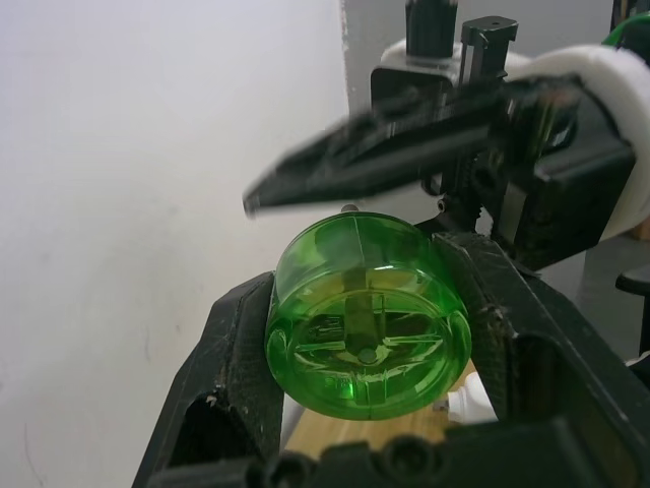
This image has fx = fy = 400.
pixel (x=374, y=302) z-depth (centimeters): 8
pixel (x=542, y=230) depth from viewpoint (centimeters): 11
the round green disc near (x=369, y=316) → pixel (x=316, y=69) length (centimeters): 52
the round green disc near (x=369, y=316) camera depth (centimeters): 8
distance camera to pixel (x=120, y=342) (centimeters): 24
